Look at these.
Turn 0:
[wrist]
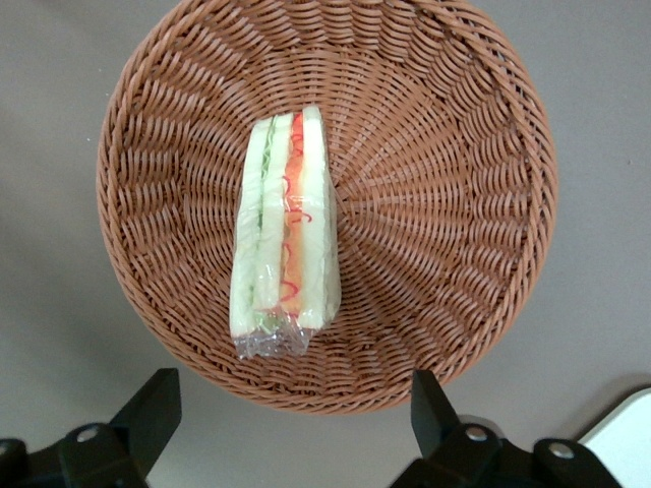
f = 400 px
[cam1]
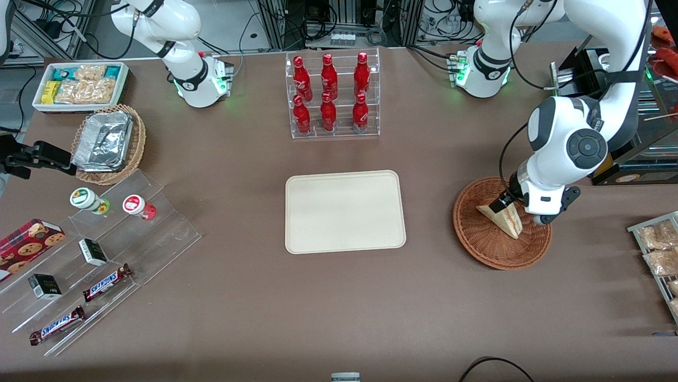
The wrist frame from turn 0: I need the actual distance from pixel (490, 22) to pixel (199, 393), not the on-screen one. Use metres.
around 0.356 m
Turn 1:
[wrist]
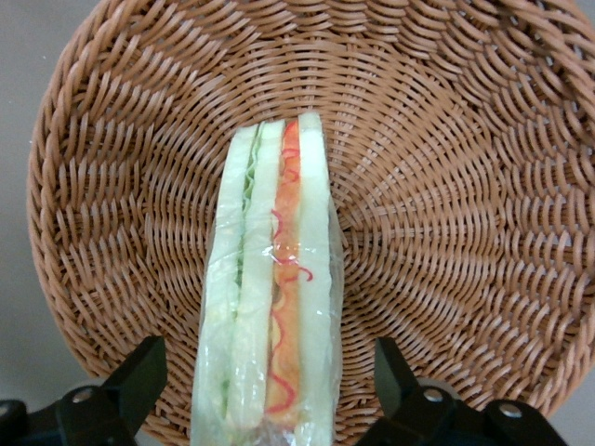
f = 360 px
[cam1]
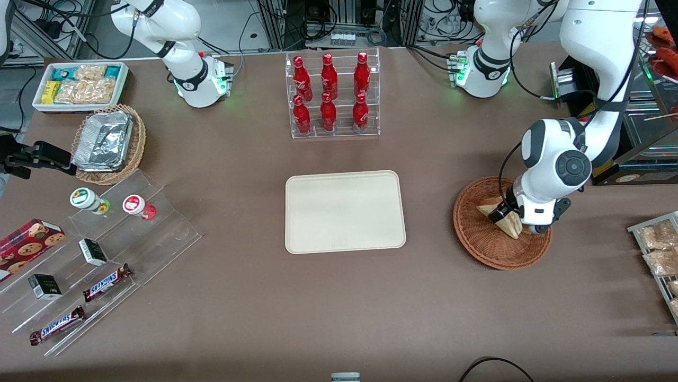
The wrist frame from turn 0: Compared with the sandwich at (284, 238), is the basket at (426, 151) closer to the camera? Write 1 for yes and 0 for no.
0
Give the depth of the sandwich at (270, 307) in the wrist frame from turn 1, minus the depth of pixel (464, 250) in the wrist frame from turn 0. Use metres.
-0.156 m
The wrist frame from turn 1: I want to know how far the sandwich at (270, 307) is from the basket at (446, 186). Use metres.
around 0.125 m
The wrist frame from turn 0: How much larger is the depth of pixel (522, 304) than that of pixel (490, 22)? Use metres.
around 0.034 m
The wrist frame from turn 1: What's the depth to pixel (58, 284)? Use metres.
around 0.190 m
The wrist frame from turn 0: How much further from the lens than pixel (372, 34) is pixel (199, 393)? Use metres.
around 0.105 m
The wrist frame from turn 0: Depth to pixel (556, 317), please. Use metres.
around 0.310 m
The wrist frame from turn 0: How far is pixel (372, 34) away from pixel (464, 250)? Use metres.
around 0.160 m
